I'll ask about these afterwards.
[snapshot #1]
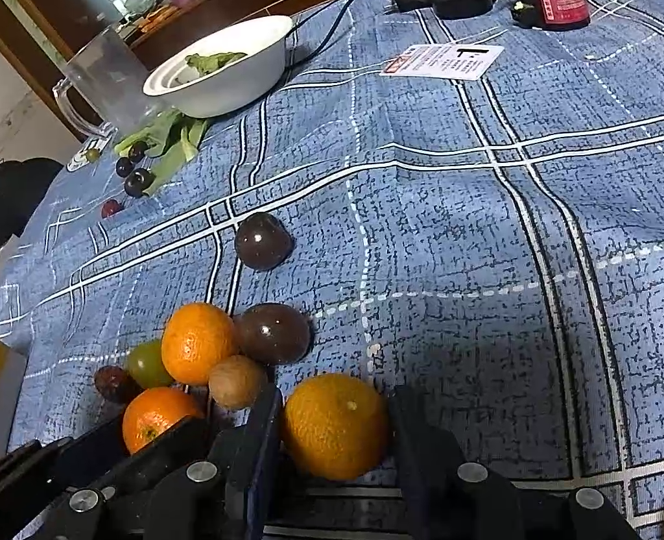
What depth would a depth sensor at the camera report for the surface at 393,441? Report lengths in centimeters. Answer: approximately 10.5 centimetres
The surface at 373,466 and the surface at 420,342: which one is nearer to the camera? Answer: the surface at 373,466
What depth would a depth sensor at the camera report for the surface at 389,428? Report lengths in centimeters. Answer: approximately 10.7 centimetres
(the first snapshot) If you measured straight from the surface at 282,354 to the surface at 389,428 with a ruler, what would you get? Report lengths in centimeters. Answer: approximately 5.2 centimetres
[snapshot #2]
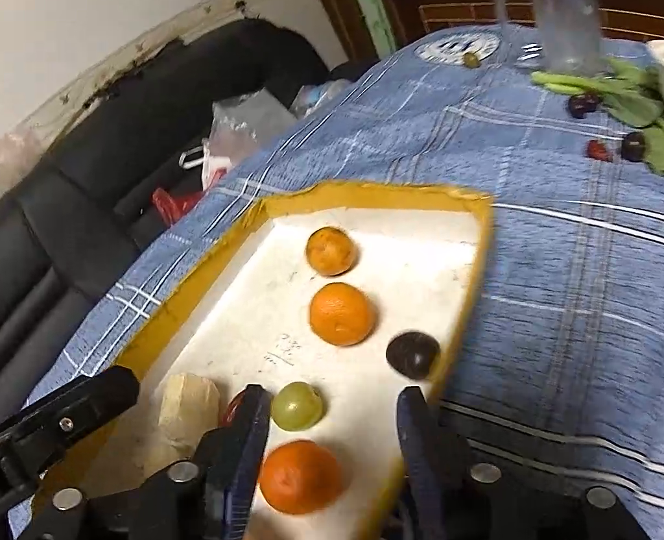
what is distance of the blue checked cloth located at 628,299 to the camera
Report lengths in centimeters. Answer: approximately 17.3 centimetres
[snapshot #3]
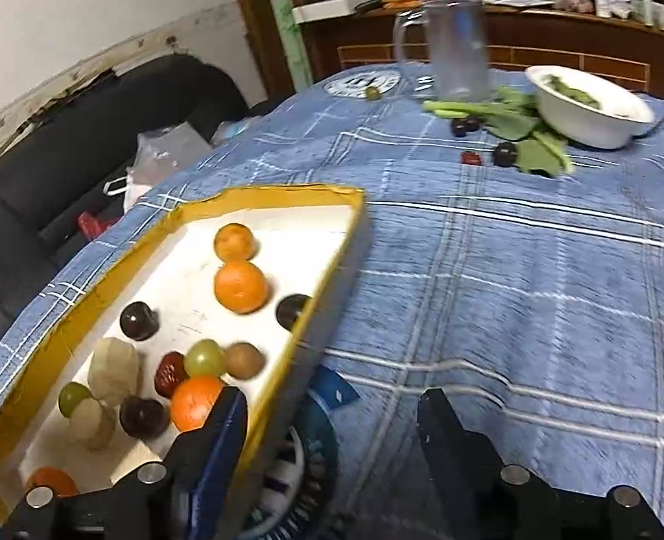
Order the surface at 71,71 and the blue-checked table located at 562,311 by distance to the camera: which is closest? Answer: the blue-checked table located at 562,311
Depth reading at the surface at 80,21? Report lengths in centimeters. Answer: approximately 93.8 centimetres
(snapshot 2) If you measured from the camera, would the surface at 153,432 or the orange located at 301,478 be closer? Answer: the orange located at 301,478
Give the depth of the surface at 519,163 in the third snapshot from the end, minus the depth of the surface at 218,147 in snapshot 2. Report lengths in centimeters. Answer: -58.1 centimetres
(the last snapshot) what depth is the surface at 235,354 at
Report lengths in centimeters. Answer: approximately 21.3 centimetres
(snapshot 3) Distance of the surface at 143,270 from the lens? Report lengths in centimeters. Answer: approximately 31.4 centimetres
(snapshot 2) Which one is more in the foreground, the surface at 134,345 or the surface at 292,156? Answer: the surface at 134,345
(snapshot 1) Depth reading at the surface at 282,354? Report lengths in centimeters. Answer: approximately 14.3 centimetres
